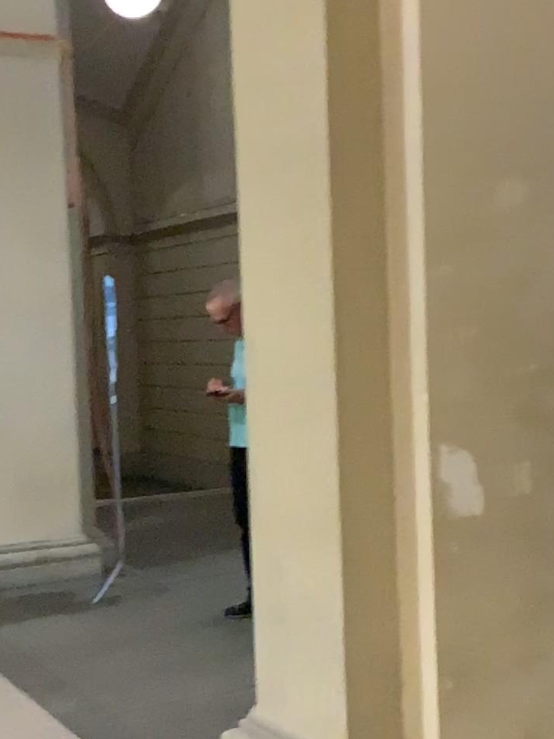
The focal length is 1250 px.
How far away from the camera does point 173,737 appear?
4478mm

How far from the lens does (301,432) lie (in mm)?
3567

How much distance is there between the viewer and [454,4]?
3.38 m

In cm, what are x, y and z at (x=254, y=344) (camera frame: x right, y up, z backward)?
(-7, 7, -373)

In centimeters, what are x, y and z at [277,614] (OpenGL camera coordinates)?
(0, -73, -370)

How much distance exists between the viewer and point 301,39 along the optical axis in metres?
3.45

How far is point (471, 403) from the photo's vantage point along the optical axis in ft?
11.3

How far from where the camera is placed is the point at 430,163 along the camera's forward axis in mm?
3379

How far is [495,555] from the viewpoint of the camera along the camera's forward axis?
3.47 metres

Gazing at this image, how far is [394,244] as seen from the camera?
11.3ft

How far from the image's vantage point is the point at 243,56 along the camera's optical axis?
374 cm

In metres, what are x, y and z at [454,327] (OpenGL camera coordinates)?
(0.48, 0.12, -3.42)
